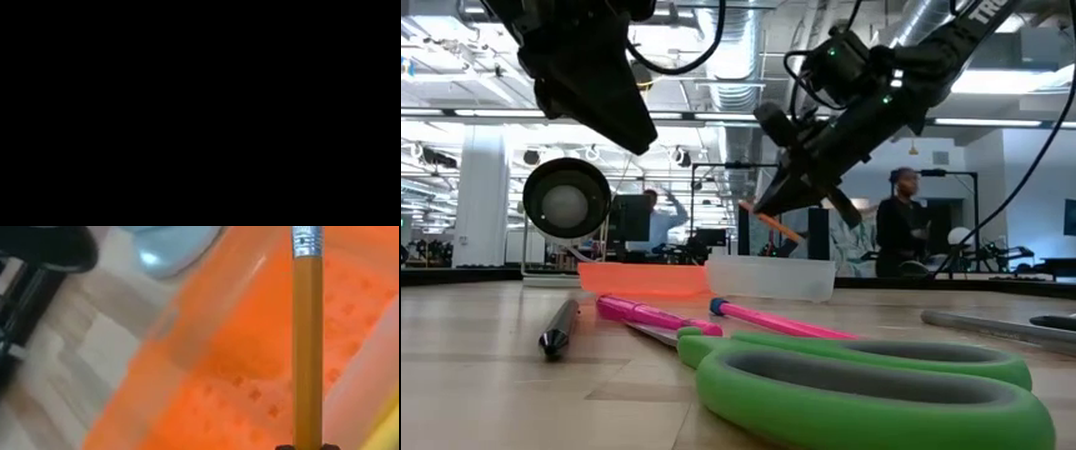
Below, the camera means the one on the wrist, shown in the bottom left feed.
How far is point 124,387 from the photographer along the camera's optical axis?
0.954ft

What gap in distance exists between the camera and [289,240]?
27.9cm

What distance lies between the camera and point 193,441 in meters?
0.266

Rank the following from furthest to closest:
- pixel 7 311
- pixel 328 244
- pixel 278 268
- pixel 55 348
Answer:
1. pixel 7 311
2. pixel 55 348
3. pixel 278 268
4. pixel 328 244

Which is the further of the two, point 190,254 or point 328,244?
point 190,254

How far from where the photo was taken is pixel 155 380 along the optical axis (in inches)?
11.56

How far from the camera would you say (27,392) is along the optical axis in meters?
0.448

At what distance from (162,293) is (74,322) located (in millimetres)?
121

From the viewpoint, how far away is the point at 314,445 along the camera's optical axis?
9.7cm

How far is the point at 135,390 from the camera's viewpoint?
11.50 inches

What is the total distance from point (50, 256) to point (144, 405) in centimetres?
11.8

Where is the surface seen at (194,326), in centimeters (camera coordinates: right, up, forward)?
(-0.2, 0.7, 29.2)

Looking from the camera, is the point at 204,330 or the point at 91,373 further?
the point at 91,373

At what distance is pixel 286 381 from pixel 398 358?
0.069 metres

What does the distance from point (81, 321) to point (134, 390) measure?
167mm

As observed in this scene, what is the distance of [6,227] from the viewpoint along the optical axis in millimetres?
311

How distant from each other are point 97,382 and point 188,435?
128mm

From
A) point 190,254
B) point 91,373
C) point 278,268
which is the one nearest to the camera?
point 278,268

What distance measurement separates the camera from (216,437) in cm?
25.6

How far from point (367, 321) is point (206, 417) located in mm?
111

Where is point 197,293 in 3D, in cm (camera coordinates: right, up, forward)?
(0.0, 2.8, 28.9)

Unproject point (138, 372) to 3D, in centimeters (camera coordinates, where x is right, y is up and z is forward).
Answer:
(-3.9, -2.3, 29.1)

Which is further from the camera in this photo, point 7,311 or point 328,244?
point 7,311
